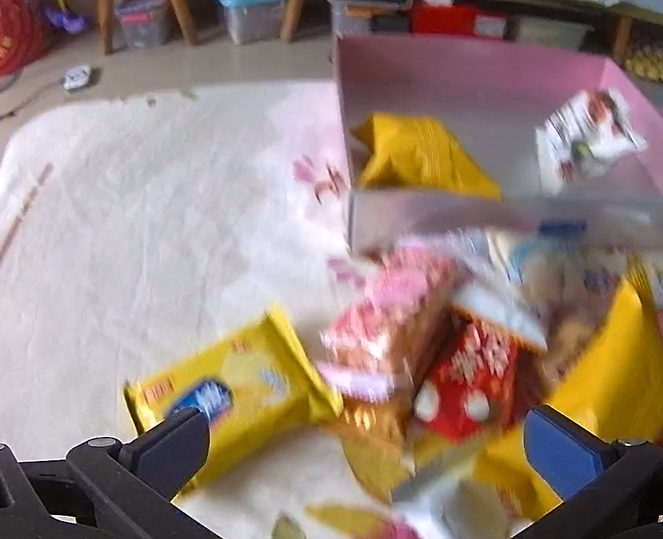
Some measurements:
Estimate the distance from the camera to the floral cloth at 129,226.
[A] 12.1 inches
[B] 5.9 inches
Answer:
A
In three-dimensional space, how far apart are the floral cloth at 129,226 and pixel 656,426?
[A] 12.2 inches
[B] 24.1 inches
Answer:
A
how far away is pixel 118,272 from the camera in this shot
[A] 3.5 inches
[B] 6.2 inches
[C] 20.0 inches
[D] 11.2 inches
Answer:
D
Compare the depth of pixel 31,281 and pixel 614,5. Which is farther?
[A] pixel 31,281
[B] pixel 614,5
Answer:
B
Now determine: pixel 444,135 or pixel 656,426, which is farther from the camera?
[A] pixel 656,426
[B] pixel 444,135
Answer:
B
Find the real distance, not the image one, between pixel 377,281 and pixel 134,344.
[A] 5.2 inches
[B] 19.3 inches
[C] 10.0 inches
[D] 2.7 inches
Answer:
A
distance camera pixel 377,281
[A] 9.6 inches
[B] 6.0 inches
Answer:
A
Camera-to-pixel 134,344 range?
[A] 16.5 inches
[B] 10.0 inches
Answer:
B
